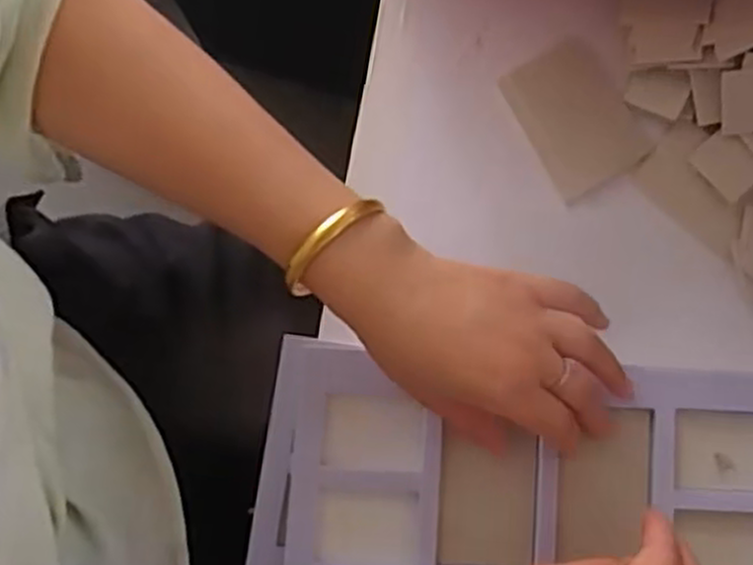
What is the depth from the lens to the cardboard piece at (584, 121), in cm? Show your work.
Edges: (540, 53), (612, 179)
Actual span across the line of sight ≈ 8.9 cm
Span in the image = √((612 − 540)² + (179 − 53)²) = 145 px
Focal length ≈ 790 px
Distance = focal length × actual span / span in the image = 790 × 8.9 / 145 = 48.5 cm
